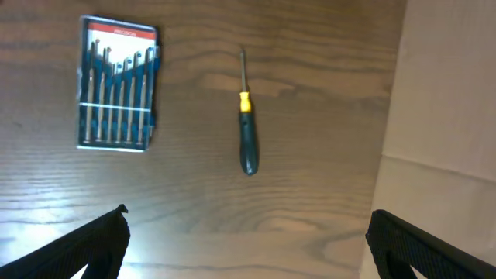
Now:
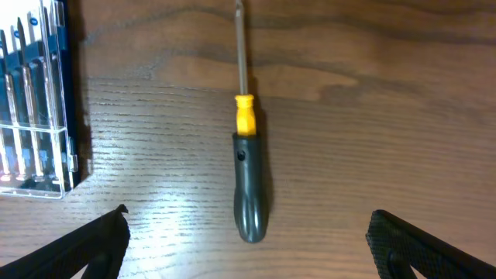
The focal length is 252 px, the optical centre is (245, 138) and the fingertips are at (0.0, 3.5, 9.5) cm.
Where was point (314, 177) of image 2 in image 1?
[279, 139]
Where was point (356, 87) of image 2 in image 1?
[295, 90]
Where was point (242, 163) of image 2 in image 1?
[245, 126]
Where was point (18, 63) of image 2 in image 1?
[130, 75]
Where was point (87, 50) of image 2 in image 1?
[163, 70]
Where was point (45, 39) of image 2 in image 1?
[145, 64]
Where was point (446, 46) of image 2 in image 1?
[333, 71]
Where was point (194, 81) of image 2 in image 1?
[217, 86]
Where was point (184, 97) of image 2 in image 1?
[212, 94]
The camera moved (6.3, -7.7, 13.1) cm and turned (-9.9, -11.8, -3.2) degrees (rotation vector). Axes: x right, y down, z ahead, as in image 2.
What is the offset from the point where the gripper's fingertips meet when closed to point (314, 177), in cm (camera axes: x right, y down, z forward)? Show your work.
Same point in image 1: (279, 139)
Lens distortion: small
Without the rotation = (279, 139) rotated by (9.9, 11.8, 3.2) degrees = (336, 97)
Shift in y = 97 − 177 = -80 px
Pixels from centre = 97 − 138 = -41 px
Depth = (focal length × move down − pixels from centre × move ahead) / shift = (252 × (-7.7) − (-41) × 13.1) / (-80) = (-1940.4 − (-537.1)) / (-80) = -1403.3 / (-80) = 17.5 cm
Right of the camera = (x − centre x) × depth / focal length = (314 − 245) × 17.5 / 252 = 4.8 cm
Down from the camera = (y − centre y) × depth / focal length = (177 − 138) × 17.5 / 252 = 2.7 cm
From the fingertips = (right, down, depth) − fingertips = (4.8, 2.7, 17.5) − (0.0, 3.5, 9.5) = (4.8, -0.8, 8.0) cm
Is that point where the fingertips would close? no
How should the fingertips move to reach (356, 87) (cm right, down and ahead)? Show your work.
Same point in image 1: (295, 90)
Lens distortion: small
Without the rotation = (295, 90) rotated by (9.9, 11.8, 3.2) degrees = (361, 42)
Shift in y = 42 − 87 = -45 px
Pixels from centre = 42 − 138 = -96 px
Depth = (focal length × move down − pixels from centre × move ahead) / shift = (252 × (-7.7) − (-96) × 13.1) / (-45) = (-1940.4 − (-1257.6)) / (-45) = -682.8 / (-45) = 15.2 cm
Right of the camera = (x − centre x) × depth / focal length = (356 − 245) × 15.2 / 252 = 6.7 cm
Down from the camera = (y − centre y) × depth / focal length = (87 − 138) × 15.2 / 252 = -3.1 cm
From the fingertips = (right, down, depth) − fingertips = (6.7, -3.1, 15.2) − (0.0, 3.5, 9.5) = (6.7, -6.6, 5.7) cm
Is that point where the fingertips would close? no
